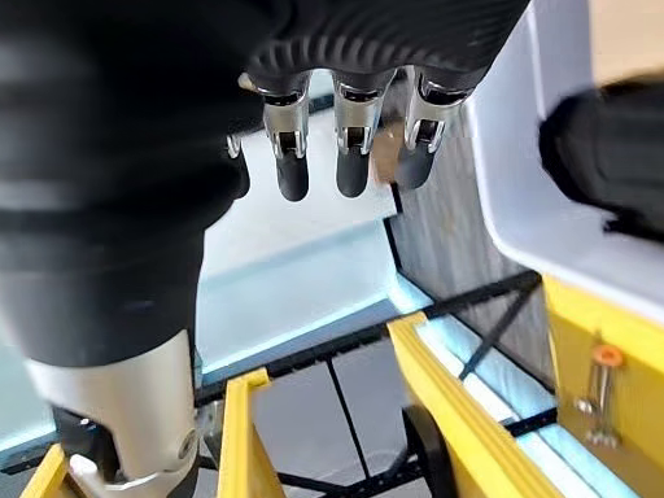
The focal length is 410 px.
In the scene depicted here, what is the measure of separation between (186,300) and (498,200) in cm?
45.9

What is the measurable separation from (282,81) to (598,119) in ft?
1.197

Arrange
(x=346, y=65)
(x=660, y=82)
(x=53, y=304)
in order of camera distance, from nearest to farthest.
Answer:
(x=53, y=304) → (x=346, y=65) → (x=660, y=82)

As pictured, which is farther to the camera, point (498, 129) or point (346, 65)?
point (498, 129)

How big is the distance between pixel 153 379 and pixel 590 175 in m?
0.452

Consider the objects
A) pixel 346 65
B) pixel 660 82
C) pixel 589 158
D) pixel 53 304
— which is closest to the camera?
pixel 53 304

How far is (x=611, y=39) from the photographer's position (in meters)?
0.347

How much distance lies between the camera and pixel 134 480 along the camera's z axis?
8.2 centimetres

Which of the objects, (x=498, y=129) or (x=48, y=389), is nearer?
(x=48, y=389)

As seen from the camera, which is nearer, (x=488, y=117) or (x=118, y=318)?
(x=118, y=318)

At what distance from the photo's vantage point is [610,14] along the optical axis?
0.340 metres

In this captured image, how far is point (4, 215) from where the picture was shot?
50 mm

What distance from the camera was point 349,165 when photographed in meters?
0.185

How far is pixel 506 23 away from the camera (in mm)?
77

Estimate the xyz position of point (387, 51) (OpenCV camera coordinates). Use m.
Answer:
(0.010, -0.036, 0.077)

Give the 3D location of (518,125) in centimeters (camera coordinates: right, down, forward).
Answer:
(19.9, -13.2, 44.6)

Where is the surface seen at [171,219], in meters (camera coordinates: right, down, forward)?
(-0.023, -0.004, 0.059)

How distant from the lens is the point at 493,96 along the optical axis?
435mm

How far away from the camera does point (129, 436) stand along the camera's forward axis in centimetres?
7.7

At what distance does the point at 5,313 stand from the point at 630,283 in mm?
432

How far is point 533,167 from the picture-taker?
1.515 feet

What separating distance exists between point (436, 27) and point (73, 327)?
77 mm
